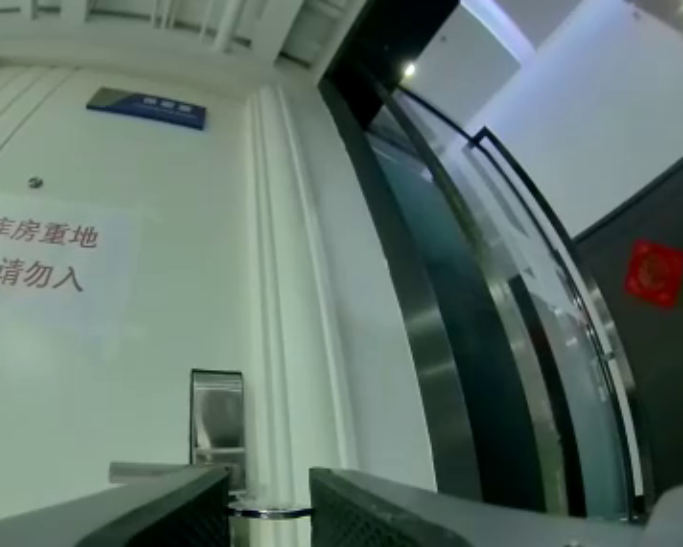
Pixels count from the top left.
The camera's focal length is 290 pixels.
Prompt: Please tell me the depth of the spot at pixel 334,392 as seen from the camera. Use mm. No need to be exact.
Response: The depth is 360 millimeters.

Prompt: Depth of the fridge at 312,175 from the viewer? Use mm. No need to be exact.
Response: No fridge in view, so I can't say.

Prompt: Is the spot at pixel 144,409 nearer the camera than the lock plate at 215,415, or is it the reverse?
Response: The spot at pixel 144,409.

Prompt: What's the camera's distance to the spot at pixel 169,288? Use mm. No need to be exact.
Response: It's roughly 365 millimeters from the lens.

